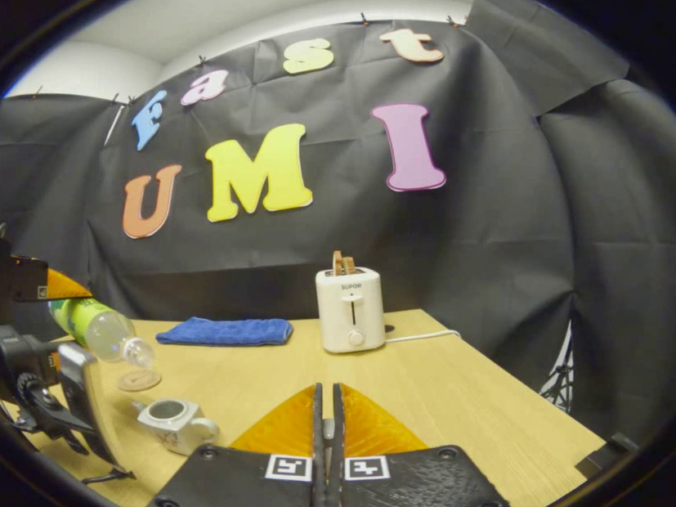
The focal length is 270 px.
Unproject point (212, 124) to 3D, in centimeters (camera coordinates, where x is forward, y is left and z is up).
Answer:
(78.2, 46.4, 55.9)

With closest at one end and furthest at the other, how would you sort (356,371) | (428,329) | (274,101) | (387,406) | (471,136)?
(387,406) → (356,371) → (428,329) → (471,136) → (274,101)

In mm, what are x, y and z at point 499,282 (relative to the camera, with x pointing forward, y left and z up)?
(605, -437, -81)

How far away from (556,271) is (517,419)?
0.556m

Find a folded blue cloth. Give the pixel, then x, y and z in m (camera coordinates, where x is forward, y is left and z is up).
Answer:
[227,330], at (0.586, 0.278, -0.217)

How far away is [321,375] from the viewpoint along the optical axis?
37.9 cm

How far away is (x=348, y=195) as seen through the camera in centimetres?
69.3

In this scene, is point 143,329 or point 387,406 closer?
point 387,406

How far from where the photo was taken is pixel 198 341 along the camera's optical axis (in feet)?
1.736

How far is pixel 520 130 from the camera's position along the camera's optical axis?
55.5 centimetres

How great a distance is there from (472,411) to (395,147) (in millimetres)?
683

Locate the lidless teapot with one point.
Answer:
(176, 422)

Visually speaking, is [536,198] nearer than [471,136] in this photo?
Yes

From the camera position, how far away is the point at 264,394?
1.040 feet

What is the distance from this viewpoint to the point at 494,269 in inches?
24.03

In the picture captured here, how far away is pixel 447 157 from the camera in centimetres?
62.7

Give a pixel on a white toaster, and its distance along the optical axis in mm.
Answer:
(349, 309), 465 mm

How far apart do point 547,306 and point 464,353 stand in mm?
373

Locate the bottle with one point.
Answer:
(102, 329)

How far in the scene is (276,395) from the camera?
315 mm

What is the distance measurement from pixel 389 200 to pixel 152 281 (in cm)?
85.8

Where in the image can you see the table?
[460, 411]
